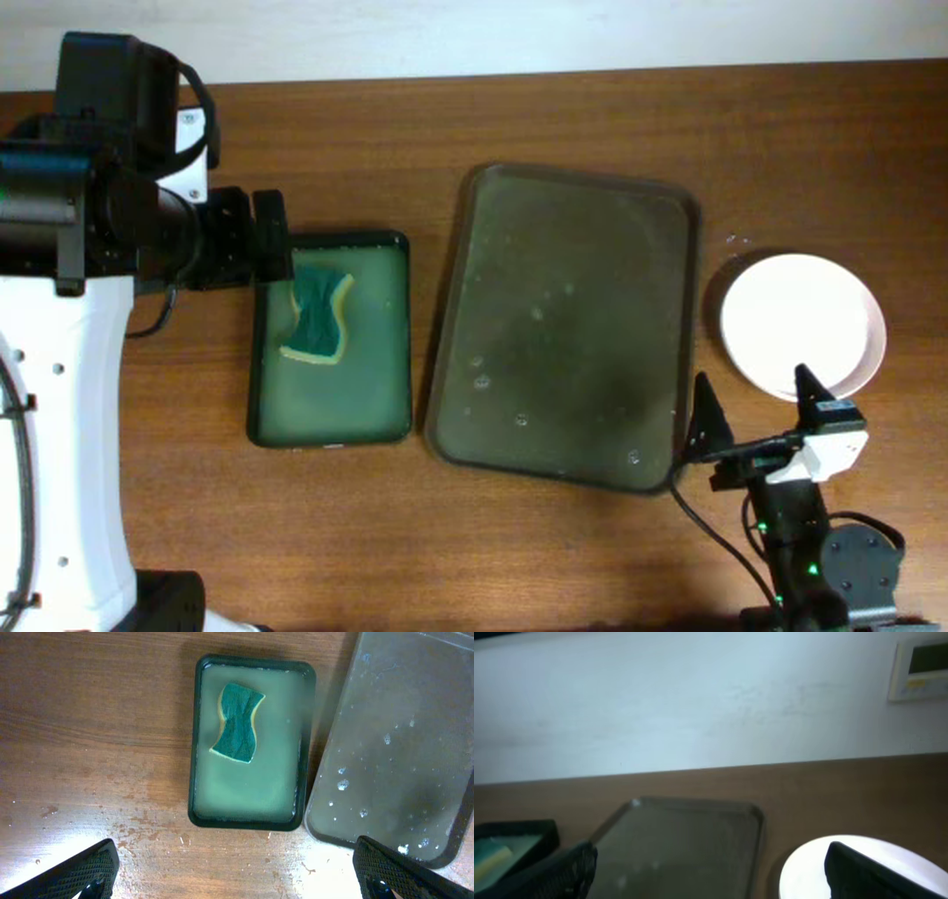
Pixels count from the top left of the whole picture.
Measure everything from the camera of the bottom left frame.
how far forward must the claw go to be level with the tub at (194, 743)
Round it. Say it as you would aloud.

Thirty-one centimetres.

Left or right of the gripper: the tub at (194, 743)?

Left.

